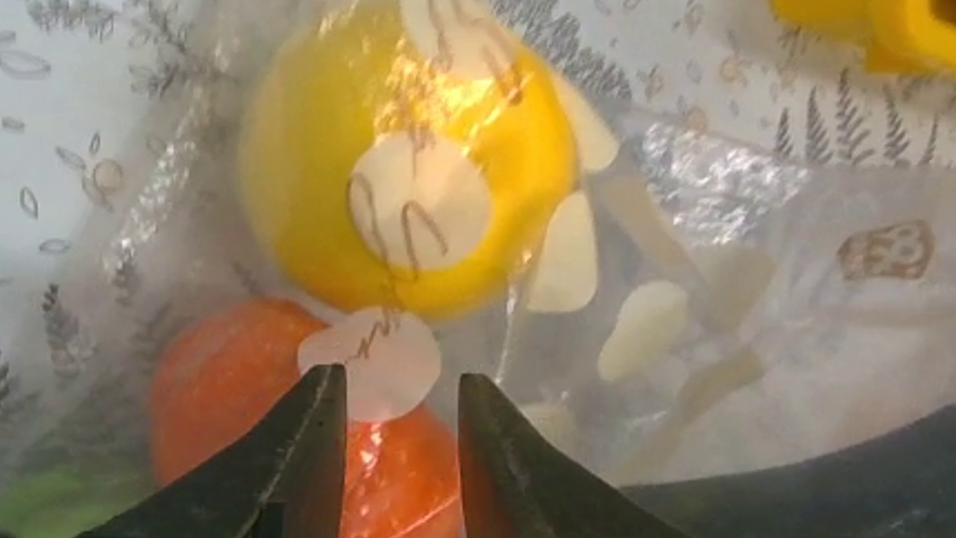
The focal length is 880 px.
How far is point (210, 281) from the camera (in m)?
0.233
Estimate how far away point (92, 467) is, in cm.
22.8
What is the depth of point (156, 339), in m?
0.229
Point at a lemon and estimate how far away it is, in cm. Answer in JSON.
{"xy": [407, 170], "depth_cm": 17.5}
